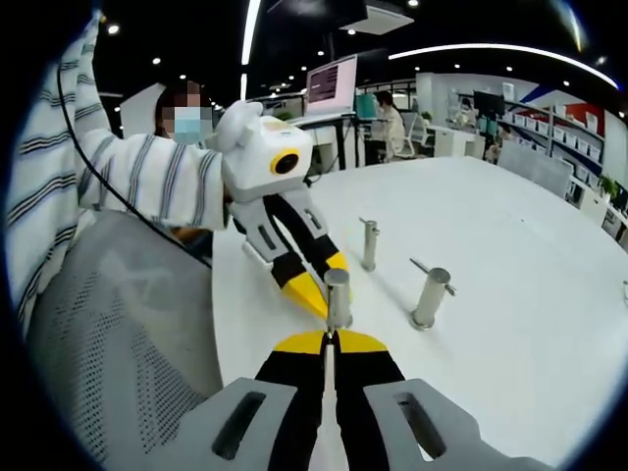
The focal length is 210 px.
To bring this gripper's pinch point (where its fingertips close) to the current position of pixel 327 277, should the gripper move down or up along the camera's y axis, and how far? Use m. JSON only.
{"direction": "up", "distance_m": 0.033}

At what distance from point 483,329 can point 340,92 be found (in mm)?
820

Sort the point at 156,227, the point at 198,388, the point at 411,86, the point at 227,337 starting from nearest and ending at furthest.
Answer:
the point at 198,388 → the point at 227,337 → the point at 156,227 → the point at 411,86

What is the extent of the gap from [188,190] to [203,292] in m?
0.13

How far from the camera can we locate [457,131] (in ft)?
8.15

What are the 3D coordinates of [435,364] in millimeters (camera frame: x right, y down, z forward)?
(97, 110, 139)

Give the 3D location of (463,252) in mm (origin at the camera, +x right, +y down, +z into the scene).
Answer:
(204, 20, 255)

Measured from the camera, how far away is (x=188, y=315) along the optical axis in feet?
0.62

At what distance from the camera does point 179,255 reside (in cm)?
23.2

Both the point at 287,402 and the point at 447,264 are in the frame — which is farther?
the point at 447,264

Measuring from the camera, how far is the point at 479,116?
2.71 m

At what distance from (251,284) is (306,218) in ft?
0.39

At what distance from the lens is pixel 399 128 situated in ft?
6.70

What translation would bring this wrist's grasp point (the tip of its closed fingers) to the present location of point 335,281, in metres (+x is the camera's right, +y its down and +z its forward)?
(0.004, -0.031, 0.026)

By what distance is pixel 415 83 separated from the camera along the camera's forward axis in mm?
3957

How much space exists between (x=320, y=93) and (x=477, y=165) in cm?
75.7

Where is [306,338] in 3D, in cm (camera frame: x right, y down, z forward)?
(-0.9, 5.1, 9.8)

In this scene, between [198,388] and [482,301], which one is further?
[482,301]

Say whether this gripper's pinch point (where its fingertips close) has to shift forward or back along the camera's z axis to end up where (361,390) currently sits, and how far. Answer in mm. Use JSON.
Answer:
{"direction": "back", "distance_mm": 70}

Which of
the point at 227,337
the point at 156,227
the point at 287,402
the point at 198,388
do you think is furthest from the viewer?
the point at 156,227

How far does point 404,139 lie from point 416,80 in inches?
147.47

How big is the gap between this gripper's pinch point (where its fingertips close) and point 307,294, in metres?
0.04

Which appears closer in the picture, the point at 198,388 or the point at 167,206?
the point at 198,388

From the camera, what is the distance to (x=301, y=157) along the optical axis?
164mm

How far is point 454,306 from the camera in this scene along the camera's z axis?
18.6cm

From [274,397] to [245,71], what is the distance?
5903 mm

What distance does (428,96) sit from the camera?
391.4 centimetres
